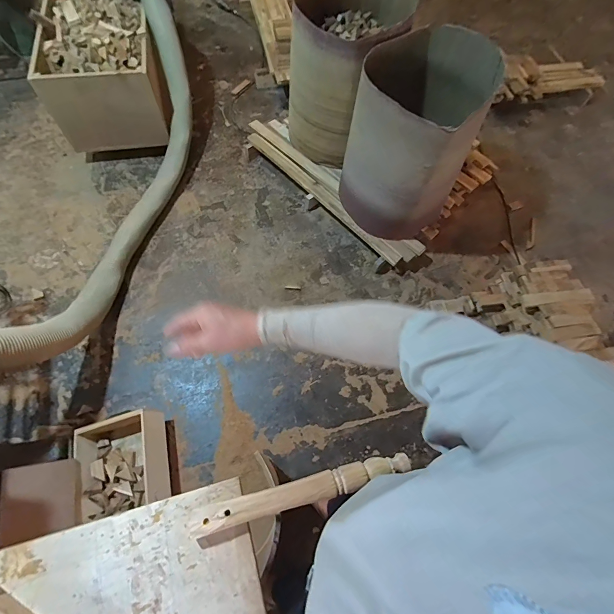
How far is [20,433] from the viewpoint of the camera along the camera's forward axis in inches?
57.86

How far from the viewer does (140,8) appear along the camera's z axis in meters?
2.066

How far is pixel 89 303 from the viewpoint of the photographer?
159.2 centimetres

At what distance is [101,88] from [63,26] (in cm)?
50.1

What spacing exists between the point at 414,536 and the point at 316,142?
207.0 cm

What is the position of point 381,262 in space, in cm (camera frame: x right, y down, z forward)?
(42.0, -25.0, 189.4)

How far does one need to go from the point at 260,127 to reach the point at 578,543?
2.419 m

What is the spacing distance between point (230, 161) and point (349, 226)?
93.8 cm

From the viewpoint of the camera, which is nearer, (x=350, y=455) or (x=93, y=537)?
(x=93, y=537)

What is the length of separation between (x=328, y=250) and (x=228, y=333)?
5.018 feet

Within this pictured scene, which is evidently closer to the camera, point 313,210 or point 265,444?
point 265,444

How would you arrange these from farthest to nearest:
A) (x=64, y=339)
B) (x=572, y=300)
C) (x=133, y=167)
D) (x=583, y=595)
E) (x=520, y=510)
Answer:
(x=133, y=167) → (x=64, y=339) → (x=572, y=300) → (x=520, y=510) → (x=583, y=595)

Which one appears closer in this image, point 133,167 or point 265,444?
point 265,444

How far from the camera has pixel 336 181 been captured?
2013 millimetres

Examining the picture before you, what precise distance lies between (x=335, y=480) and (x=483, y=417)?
382 millimetres

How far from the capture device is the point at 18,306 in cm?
165.8

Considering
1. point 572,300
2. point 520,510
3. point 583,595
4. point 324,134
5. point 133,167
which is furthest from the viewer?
point 133,167

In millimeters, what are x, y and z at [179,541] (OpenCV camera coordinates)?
(-210, 385, 551)

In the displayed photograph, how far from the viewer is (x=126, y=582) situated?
522mm

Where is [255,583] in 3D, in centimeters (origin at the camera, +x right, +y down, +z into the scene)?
(-8.3, 44.5, 54.0)

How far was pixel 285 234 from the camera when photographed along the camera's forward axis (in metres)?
1.987

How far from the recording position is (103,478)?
4.384 ft

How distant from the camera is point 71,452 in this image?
1336 millimetres
